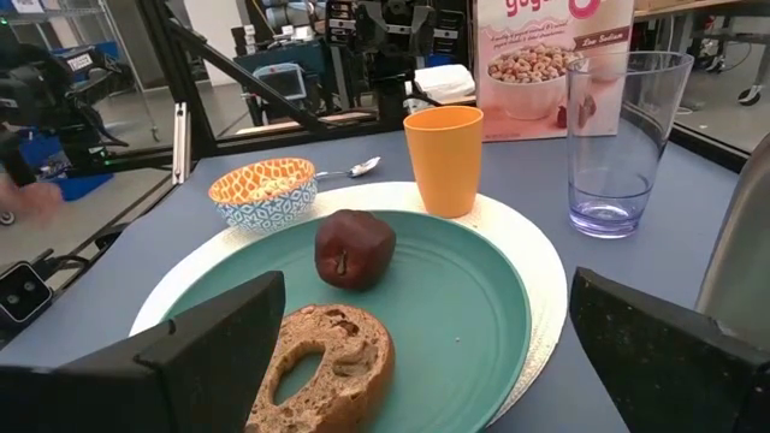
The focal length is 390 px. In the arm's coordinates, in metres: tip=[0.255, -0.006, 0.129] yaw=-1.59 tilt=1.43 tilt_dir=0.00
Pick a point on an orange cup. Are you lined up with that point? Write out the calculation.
Orange cup: pixel (437, 148)
Going straight down, the gripper lands: below the image
Offset right in the image: about 0.026 m
Offset up in the image: about 0.267 m
Image right, in the arm's axes = (cos(yaw), sin(yaw)) = (cos(-1.59), sin(-1.59)) = (-0.019, -1.000)
Image up, in the arm's axes = (-sin(yaw), cos(yaw)) = (1.000, -0.019)
Move = offset right * image right + offset up * image up = 0.026 * (-0.019, -1.000) + 0.267 * (1.000, -0.019) = (0.267, -0.031) m
New position = tip + move = (0.255, -0.006) + (0.267, -0.031) = (0.522, -0.037) m
Length of the move = sqrt(0.267^2 + (-0.031)^2) = 0.269 m
Lined up (within 0.02 m)? 0.269 >= 0.02, so no
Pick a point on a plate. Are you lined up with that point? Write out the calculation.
Plate: pixel (448, 298)
Going straight down, the gripper lands: below the image
Offset right in the image: about 0.014 m
Offset up in the image: about 0.143 m
Image right, in the arm's axes = (cos(yaw), sin(yaw)) = (cos(-1.59), sin(-1.59)) = (-0.019, -1.000)
Image up, in the arm's axes = (-sin(yaw), cos(yaw)) = (1.000, -0.019)
Move = offset right * image right + offset up * image up = 0.014 * (-0.019, -1.000) + 0.143 * (1.000, -0.019) = (0.143, -0.017) m
New position = tip + move = (0.255, -0.006) + (0.143, -0.017) = (0.398, -0.023) m
Length of the move = sqrt(0.143^2 + (-0.017)^2) = 0.144 m
Lined up (within 0.02 m)? 0.144 >= 0.02, so no
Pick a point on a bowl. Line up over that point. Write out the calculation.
Bowl: pixel (273, 179)
Going straight down, the gripper lands: below the image
Offset right in the image: about -0.170 m
Offset up in the image: about 0.358 m
Image right, in the arm's axes = (cos(yaw), sin(yaw)) = (cos(-1.59), sin(-1.59)) = (-0.019, -1.000)
Image up, in the arm's axes = (-sin(yaw), cos(yaw)) = (1.000, -0.019)
Move = offset right * image right + offset up * image up = -0.170 * (-0.019, -1.000) + 0.358 * (1.000, -0.019) = (0.361, 0.163) m
New position = tip + move = (0.255, -0.006) + (0.361, 0.163) = (0.616, 0.157) m
Length of the move = sqrt(0.361^2 + 0.163^2) = 0.396 m
Lined up to begin with (within 0.02 m)? 0.396 >= 0.02, so no
